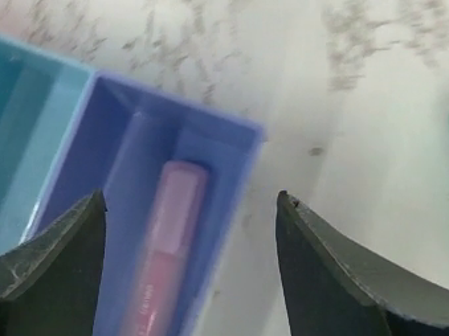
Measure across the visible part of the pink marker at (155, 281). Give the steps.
Real span ≈ 2.1 cm
Opposite edges: (138, 277), (179, 288)
Span in pixels = √((179 − 138)² + (288 − 277)²) = 42 px
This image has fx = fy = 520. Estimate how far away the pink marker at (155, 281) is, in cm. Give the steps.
Depth = focal length × real span ÷ span in pixels = 520 × 2.1 ÷ 42 = 26.0 cm
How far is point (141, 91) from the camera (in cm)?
21.5
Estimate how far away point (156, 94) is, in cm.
20.9
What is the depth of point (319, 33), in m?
0.279
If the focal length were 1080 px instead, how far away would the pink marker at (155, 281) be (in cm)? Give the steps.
Depth = focal length × real span ÷ span in pixels = 1080 × 2.1 ÷ 42 = 54.0 cm
